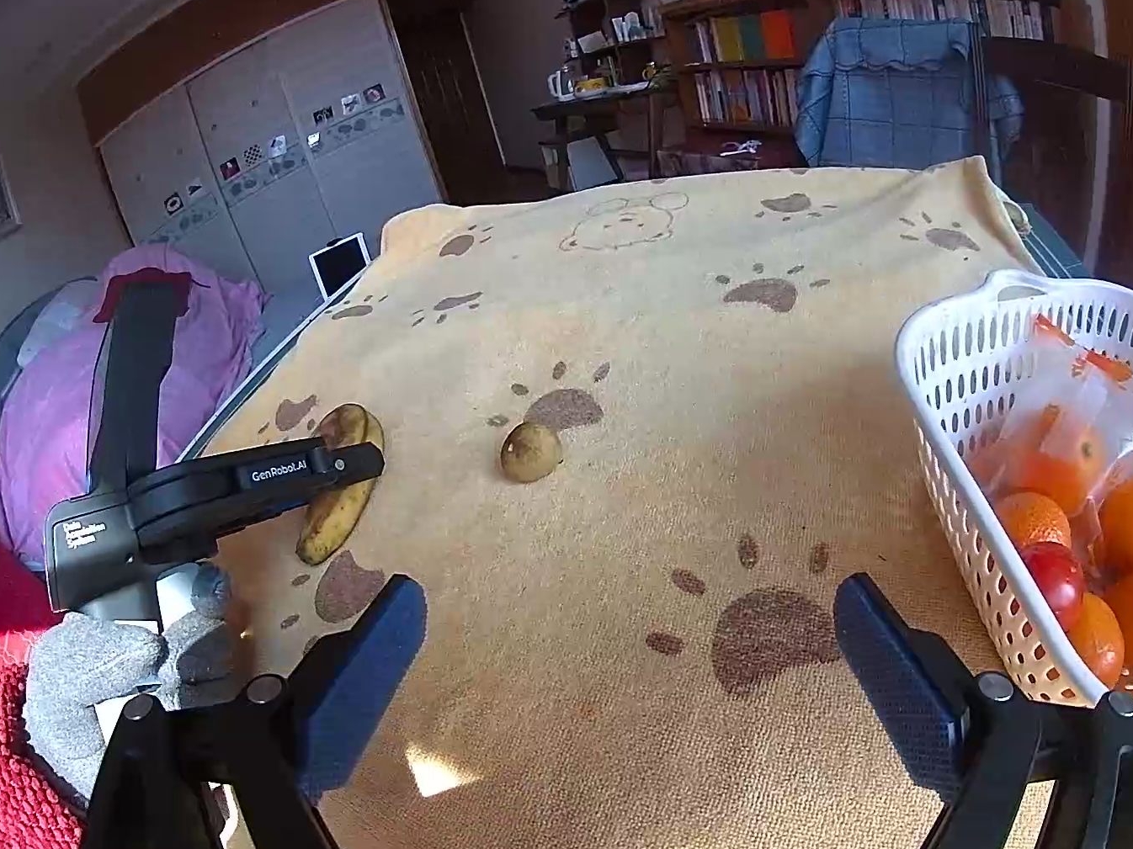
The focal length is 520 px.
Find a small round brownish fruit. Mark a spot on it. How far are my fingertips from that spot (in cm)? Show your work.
Where the fingertips would meet: at (627, 579), depth ≈ 12.9 cm
Small round brownish fruit: at (529, 452), depth ≈ 22.8 cm
Forward = object depth - fingertip depth = 22.8 - 12.9 = 9.9 cm
Right of the fingertips ≈ -4.3 cm
Down from the fingertips ≈ -3.0 cm
Straight-line distance = √(forward² + right² + down²) = √(9.9² + (-4.3)² + (-3.0)²) = 11.2 cm
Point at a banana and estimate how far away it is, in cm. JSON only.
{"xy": [333, 513], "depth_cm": 22.9}
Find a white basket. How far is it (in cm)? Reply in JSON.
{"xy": [950, 331], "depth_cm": 15.9}
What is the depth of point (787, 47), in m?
1.340
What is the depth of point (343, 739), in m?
0.067
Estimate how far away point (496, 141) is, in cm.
480.1
